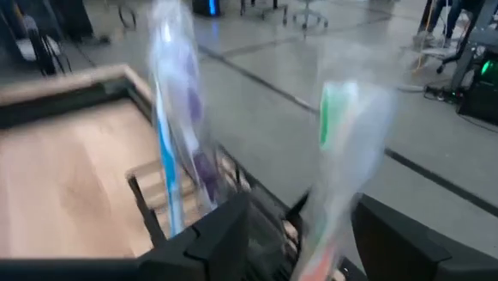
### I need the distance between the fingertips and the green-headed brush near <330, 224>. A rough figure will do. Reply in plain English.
Measured at the fingertips, my distance to the green-headed brush near <330, 224> is 33 mm.

